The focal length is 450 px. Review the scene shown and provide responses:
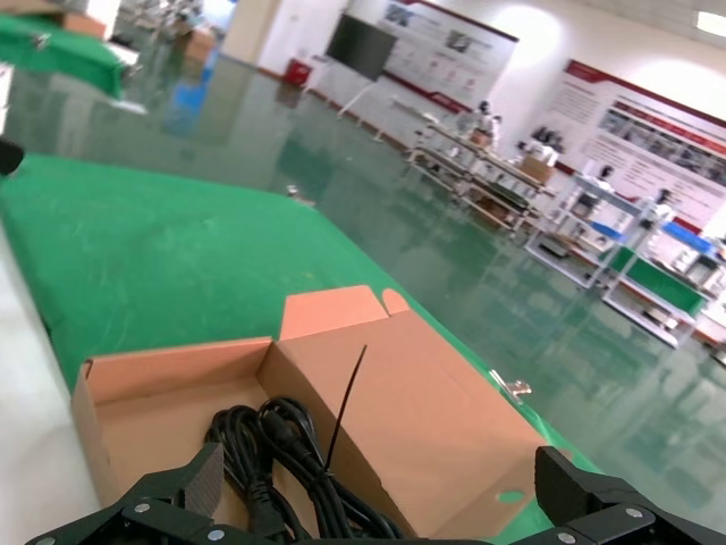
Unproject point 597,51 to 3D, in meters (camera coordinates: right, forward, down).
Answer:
(2.543, 4.820, -2.443)

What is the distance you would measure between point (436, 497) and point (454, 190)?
203.89 inches

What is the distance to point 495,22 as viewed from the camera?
17.628 ft

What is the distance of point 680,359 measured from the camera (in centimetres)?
385.0

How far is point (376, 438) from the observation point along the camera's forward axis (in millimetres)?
399

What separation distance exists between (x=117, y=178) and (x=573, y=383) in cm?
254.5

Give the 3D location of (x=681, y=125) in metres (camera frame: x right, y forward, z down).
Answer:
(3.160, 4.395, -1.491)

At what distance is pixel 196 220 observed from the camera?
27.37 inches

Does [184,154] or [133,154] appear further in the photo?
[184,154]

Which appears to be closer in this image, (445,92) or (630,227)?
(630,227)

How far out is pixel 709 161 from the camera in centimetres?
424.5

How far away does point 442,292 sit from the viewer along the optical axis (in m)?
2.82

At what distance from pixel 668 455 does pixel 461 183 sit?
3635mm

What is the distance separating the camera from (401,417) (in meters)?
0.43

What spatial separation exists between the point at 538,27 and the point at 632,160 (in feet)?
6.29

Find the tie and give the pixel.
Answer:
(343, 402)

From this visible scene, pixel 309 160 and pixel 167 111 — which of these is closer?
pixel 167 111

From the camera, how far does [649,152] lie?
4547 mm
